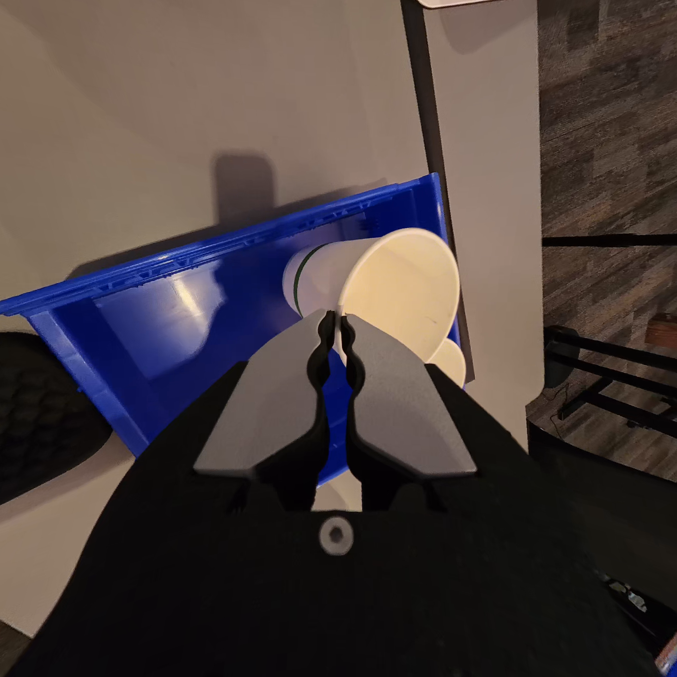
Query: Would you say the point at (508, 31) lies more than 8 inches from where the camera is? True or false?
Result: True.
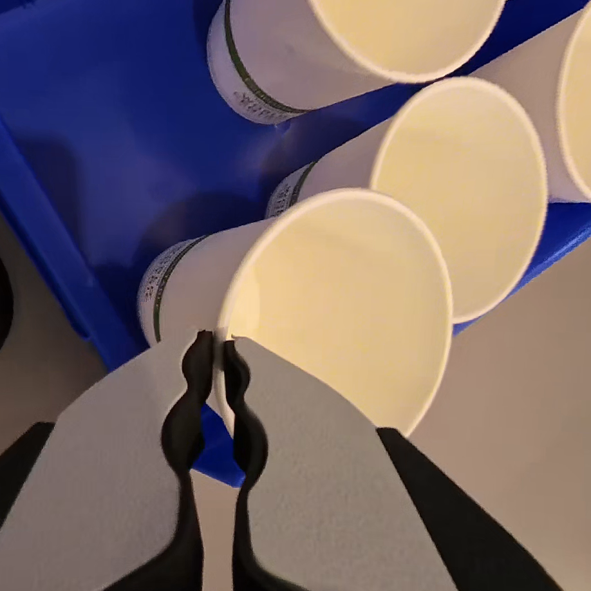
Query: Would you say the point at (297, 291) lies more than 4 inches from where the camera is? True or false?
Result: True.
